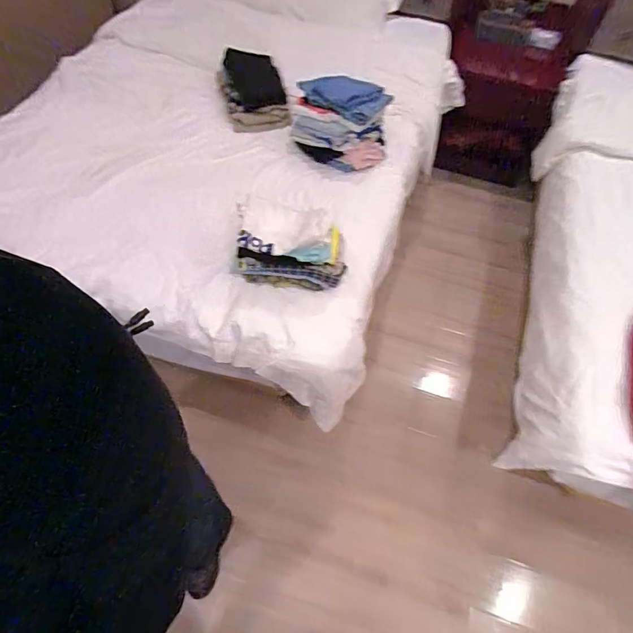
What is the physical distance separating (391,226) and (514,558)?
1.037 m

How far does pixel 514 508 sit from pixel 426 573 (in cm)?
35.3

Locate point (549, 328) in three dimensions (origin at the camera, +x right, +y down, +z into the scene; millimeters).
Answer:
(658, 33, 1183)

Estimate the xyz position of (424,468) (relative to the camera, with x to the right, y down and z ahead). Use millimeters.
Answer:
(352, 496, 1370)

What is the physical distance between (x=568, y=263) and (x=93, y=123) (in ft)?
5.224

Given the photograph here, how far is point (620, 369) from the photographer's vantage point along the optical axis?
3.389ft

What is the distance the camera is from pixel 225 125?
145.6cm

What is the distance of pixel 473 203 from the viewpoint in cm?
196.0

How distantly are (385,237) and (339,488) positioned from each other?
77.6 cm

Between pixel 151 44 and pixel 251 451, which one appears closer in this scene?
pixel 251 451

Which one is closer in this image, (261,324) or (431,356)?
(261,324)

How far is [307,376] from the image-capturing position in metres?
0.993

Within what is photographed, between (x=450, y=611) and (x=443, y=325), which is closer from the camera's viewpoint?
(x=450, y=611)

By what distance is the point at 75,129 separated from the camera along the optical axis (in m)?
1.353

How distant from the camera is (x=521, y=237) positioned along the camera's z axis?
1879 mm

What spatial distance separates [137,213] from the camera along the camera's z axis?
1276 mm

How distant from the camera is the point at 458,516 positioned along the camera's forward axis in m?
1.276

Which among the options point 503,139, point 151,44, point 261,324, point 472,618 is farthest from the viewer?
point 503,139

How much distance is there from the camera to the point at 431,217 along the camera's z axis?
73.81 inches

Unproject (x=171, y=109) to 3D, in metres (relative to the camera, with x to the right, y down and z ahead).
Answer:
(-0.498, -0.712, 1.440)

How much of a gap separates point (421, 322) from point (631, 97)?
3.915 ft

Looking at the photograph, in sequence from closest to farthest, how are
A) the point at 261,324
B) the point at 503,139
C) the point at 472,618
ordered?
the point at 261,324
the point at 472,618
the point at 503,139

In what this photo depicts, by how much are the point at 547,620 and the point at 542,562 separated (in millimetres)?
137
